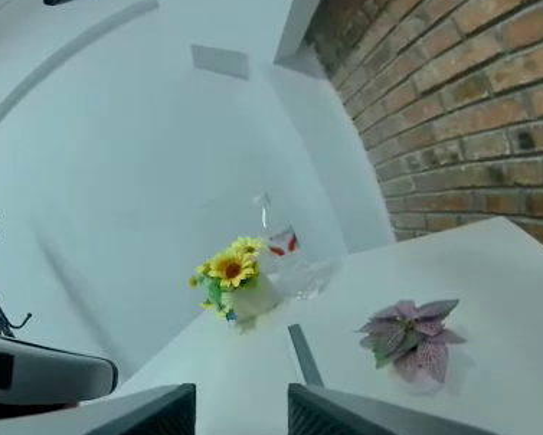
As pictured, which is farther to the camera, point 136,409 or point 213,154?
point 213,154

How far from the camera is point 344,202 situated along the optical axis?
0.789 meters

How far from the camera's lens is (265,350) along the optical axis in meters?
0.303

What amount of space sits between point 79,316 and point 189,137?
3.179ft

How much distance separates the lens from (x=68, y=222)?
73.5 centimetres

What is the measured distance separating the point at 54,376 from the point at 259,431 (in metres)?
0.208

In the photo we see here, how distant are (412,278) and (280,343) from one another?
9.80 inches

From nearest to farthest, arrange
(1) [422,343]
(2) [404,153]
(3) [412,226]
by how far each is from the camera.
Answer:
(1) [422,343] → (2) [404,153] → (3) [412,226]

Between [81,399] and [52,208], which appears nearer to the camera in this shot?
[81,399]

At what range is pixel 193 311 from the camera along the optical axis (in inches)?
31.92

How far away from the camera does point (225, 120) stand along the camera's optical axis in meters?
0.877

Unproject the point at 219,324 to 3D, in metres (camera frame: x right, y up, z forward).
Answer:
(-0.121, -0.255, 0.465)

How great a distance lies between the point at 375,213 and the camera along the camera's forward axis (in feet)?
2.634

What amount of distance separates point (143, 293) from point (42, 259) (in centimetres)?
57.7

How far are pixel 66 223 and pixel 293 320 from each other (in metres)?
1.038

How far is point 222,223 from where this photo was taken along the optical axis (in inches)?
33.53

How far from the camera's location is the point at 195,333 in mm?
467

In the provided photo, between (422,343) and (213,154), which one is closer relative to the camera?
(422,343)

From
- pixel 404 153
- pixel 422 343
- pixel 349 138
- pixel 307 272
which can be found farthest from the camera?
pixel 349 138

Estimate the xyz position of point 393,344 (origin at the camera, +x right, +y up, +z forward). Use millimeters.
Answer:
(105, -97, 151)

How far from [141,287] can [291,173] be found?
2.573 feet

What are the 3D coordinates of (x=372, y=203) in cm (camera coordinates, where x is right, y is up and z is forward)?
(36.9, 6.0, 80.1)

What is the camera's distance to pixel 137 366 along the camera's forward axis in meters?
0.748
